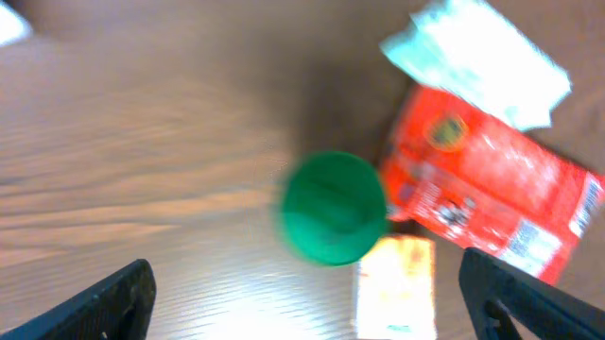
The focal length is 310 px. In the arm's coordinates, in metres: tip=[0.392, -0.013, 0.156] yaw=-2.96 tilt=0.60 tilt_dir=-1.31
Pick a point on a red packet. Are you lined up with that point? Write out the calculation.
Red packet: at (505, 198)
Spot straight below the gripper: (307, 254)
Error right in the image: about 0.140 m
Error up in the image: about 0.035 m
Image right, in the arm's axes = (cos(yaw), sin(yaw)) = (cos(-2.96), sin(-2.96)) = (-0.984, -0.181)
Image up, in the arm's axes = (-sin(yaw), cos(yaw)) = (0.181, -0.984)
Move = error right * image right + error up * image up = 0.140 * (-0.984, -0.181) + 0.035 * (0.181, -0.984) = (-0.131, -0.060) m
New position = tip + move = (0.392, -0.013) + (-0.131, -0.060) = (0.261, -0.073) m
Length of the move = sqrt((-0.131)^2 + (-0.060)^2) = 0.144 m
Lined up (within 0.02 m)? 0.144 >= 0.02, so no
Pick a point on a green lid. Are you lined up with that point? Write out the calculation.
Green lid: at (335, 225)
Spot straight below the gripper: (307, 254)
Error right in the image: about 0.015 m
Error up in the image: about 0.017 m
Image right, in the arm's axes = (cos(yaw), sin(yaw)) = (cos(-2.96), sin(-2.96)) = (-0.984, -0.181)
Image up, in the arm's axes = (-sin(yaw), cos(yaw)) = (0.181, -0.984)
Move = error right * image right + error up * image up = 0.015 * (-0.984, -0.181) + 0.017 * (0.181, -0.984) = (-0.012, -0.019) m
New position = tip + move = (0.392, -0.013) + (-0.012, -0.019) = (0.380, -0.032) m
Length of the move = sqrt((-0.012)^2 + (-0.019)^2) = 0.022 m
Lined up (within 0.02 m)? 0.022 >= 0.02, so no
